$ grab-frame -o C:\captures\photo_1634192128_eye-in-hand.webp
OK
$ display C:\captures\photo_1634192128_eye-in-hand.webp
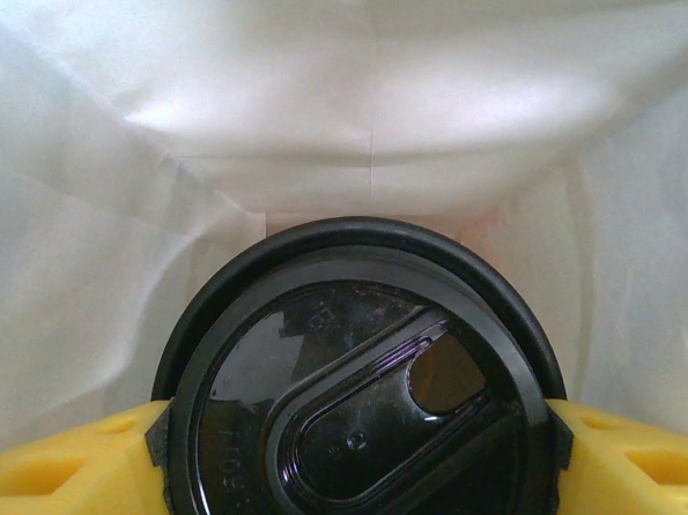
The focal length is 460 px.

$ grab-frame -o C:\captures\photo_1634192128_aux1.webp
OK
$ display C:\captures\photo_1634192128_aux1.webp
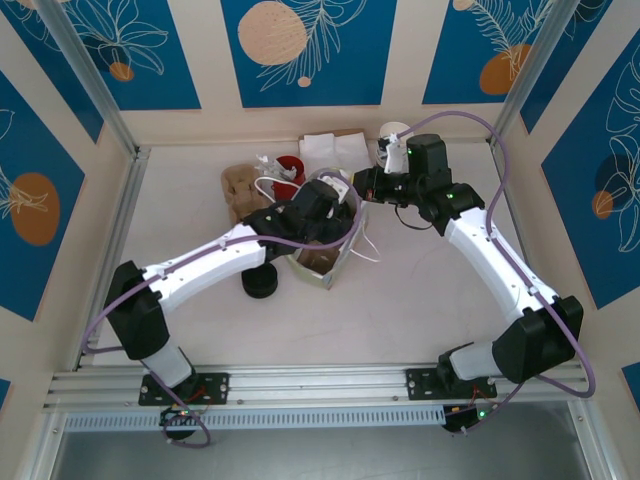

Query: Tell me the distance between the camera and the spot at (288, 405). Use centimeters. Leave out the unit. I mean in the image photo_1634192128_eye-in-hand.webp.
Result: 8.4
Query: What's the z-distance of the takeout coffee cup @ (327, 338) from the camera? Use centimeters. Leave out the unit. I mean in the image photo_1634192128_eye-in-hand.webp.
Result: 8.5
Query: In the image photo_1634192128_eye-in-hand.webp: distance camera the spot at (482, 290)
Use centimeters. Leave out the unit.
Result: 9.2
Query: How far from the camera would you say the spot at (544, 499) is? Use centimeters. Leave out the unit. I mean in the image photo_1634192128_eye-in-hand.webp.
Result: 7.9
